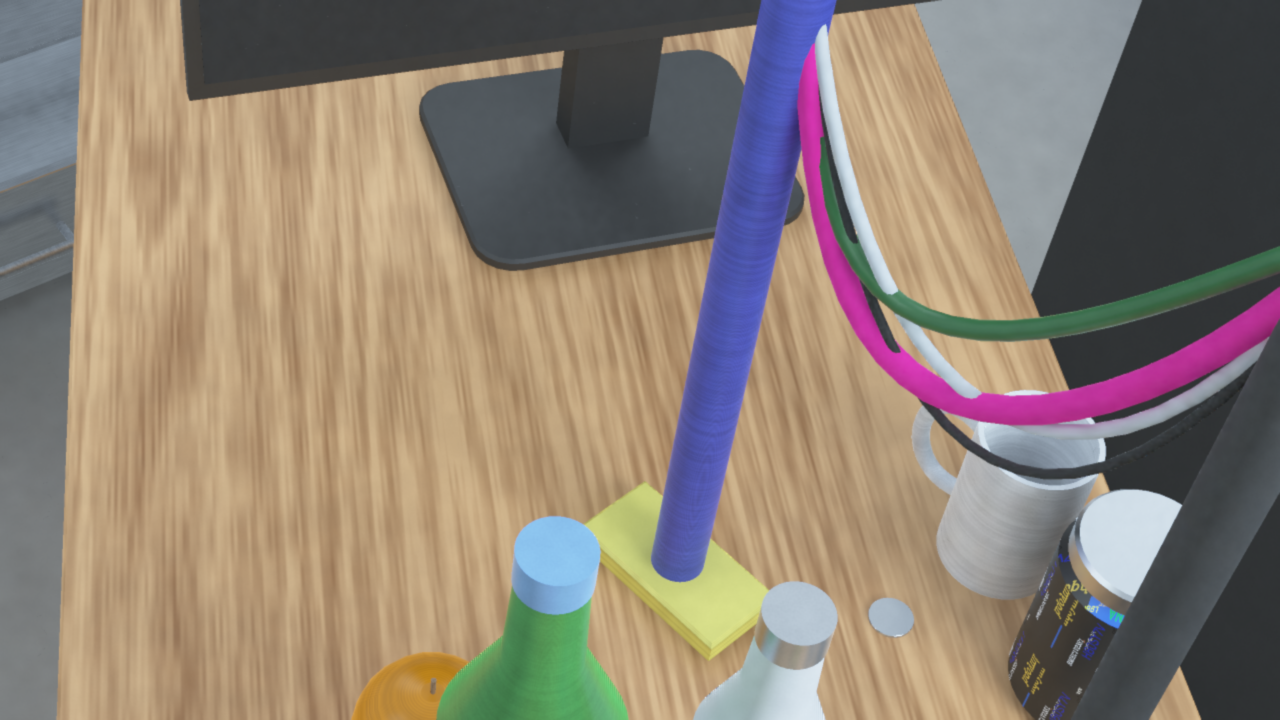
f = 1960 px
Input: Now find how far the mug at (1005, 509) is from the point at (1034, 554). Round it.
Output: Approximately 4 cm.
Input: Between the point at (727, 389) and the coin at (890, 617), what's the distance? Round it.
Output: Approximately 20 cm.
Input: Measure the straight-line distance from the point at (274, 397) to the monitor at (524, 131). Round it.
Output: Approximately 27 cm.
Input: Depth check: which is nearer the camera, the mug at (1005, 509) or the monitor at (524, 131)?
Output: The mug.
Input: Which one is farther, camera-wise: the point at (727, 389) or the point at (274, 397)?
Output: The point at (274, 397).
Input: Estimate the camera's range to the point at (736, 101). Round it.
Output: Approximately 131 cm.
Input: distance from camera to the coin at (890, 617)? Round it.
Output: Approximately 105 cm.
